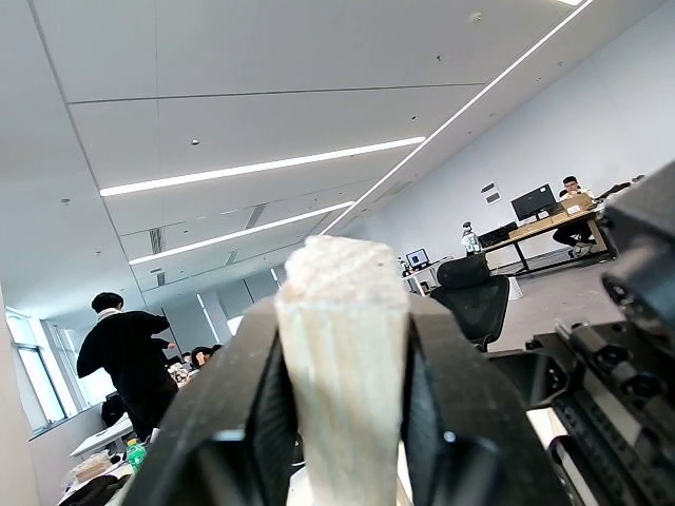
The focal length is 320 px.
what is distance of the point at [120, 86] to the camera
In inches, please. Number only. 73.8
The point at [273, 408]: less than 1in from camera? No
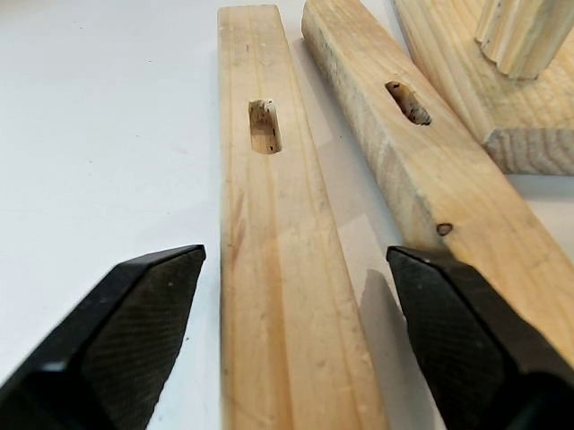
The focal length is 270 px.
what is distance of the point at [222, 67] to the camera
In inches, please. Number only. 5.2
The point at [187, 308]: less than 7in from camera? Yes
